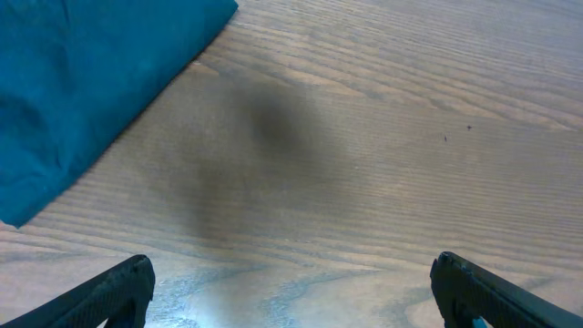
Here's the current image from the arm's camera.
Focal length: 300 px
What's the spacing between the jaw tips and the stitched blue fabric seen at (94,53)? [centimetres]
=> 25.6
